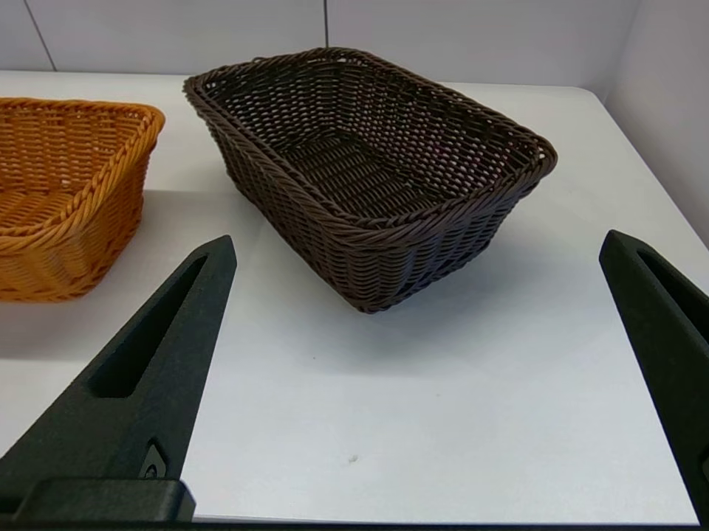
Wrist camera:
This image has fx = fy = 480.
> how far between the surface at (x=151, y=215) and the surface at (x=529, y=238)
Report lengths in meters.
0.354m
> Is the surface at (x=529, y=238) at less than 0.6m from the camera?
Yes
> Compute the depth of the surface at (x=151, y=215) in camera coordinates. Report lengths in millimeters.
459mm
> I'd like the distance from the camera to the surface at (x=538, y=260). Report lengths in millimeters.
404mm
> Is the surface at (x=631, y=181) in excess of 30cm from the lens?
Yes
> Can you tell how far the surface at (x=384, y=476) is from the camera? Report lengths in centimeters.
27.0cm
